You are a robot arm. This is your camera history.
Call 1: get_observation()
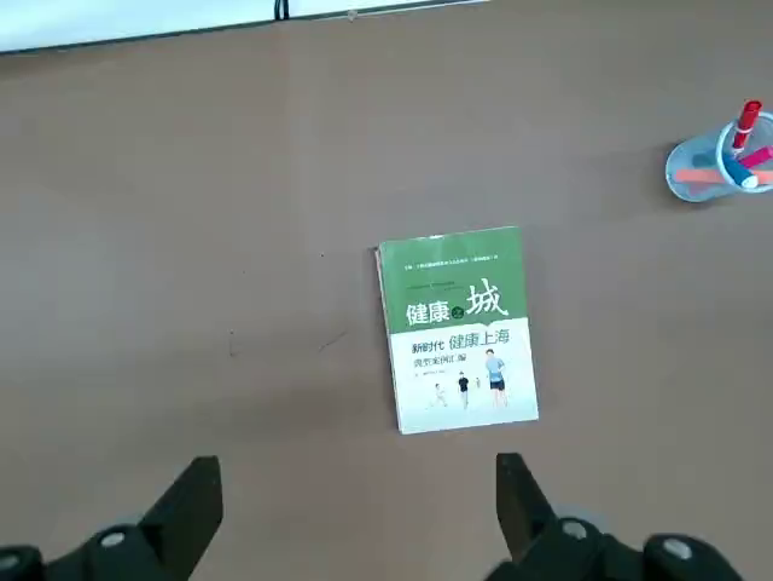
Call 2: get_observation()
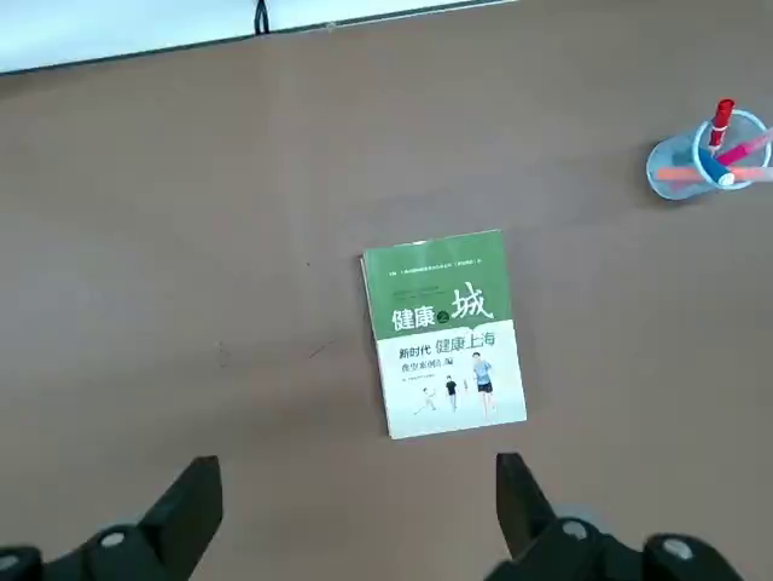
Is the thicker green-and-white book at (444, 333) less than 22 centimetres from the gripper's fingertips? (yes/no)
no
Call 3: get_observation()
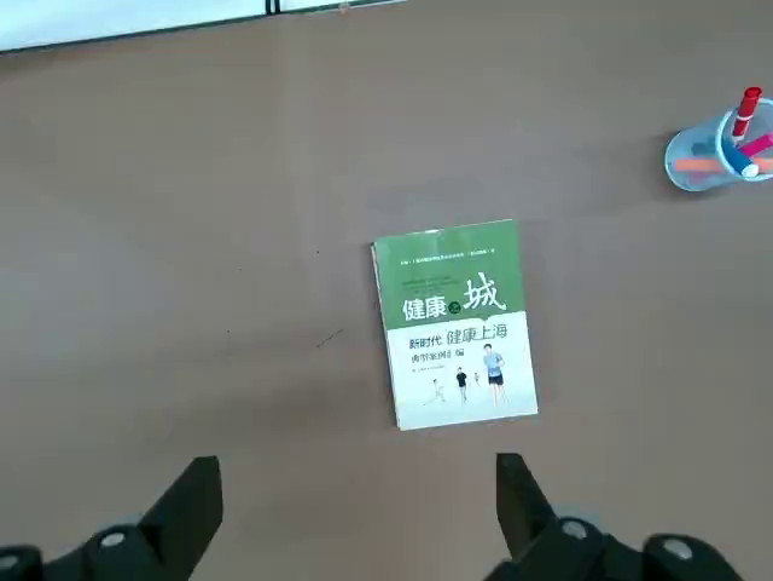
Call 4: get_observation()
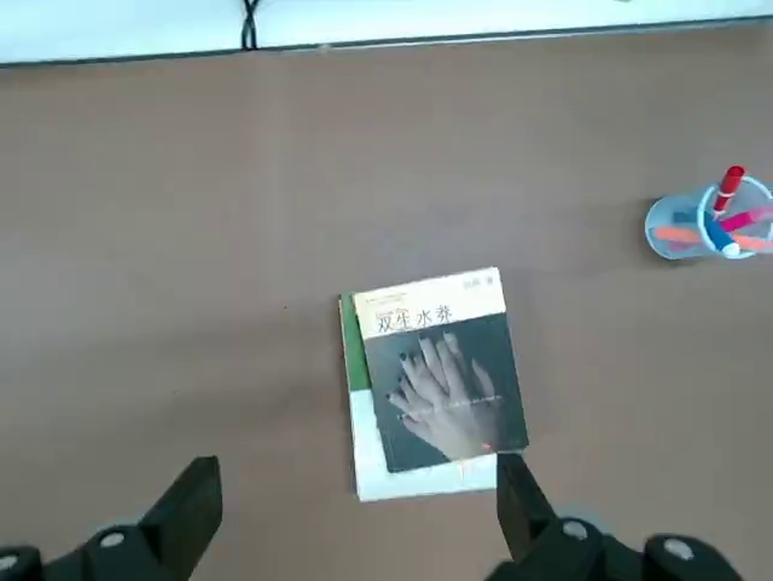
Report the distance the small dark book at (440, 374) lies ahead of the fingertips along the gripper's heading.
36.8 centimetres
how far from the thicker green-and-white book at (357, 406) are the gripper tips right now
39.3 centimetres
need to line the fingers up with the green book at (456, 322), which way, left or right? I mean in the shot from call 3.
right
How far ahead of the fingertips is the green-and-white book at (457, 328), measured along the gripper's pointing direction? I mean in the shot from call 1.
42.2 centimetres
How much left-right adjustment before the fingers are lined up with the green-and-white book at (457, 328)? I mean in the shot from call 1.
right 9.2 centimetres
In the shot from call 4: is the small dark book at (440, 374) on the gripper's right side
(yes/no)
yes
